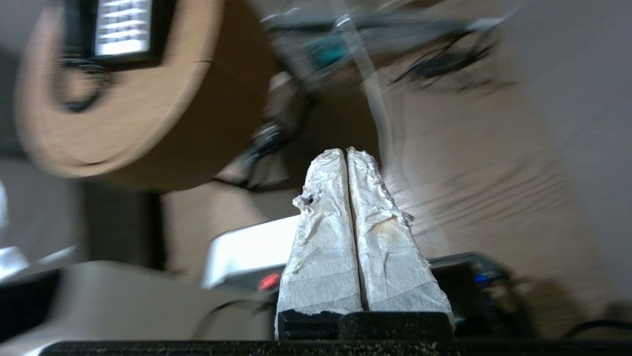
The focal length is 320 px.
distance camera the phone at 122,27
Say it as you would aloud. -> sixteen inches
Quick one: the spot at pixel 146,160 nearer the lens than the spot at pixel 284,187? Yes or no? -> yes
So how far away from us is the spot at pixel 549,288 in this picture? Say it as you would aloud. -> twenty-eight inches
